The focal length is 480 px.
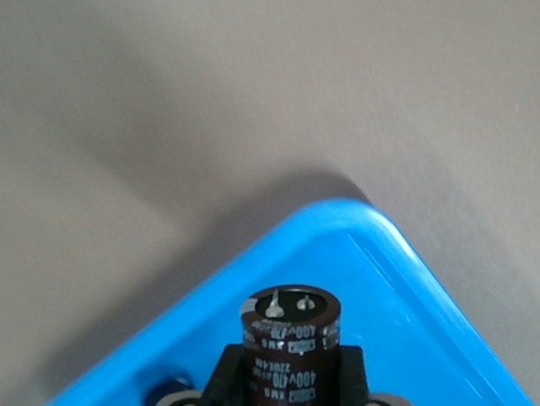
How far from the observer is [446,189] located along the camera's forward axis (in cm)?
25.6

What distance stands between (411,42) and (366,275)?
12.8 centimetres

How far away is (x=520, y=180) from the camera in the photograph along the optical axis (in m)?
0.25

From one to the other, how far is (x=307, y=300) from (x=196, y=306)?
103mm

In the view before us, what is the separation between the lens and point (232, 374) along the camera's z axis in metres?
0.14

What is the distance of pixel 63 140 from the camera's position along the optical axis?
24.9 cm

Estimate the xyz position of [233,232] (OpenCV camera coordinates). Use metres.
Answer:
(-0.019, 0.016, 0.263)

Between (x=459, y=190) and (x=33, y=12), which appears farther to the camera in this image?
(x=459, y=190)

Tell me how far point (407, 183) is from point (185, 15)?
140 millimetres

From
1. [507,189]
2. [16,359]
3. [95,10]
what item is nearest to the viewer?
[95,10]

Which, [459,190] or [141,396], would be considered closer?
[459,190]

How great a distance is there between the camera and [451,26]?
23.1 cm

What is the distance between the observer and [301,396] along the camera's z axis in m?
0.14

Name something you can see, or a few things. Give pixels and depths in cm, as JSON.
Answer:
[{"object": "capacitor", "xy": [290, 369], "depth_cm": 13.6}]

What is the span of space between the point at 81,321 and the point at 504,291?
0.25m

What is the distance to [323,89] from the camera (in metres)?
0.24

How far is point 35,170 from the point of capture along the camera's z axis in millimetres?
254

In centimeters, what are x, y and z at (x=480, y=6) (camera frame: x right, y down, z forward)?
(10.5, -9.8, 22.8)
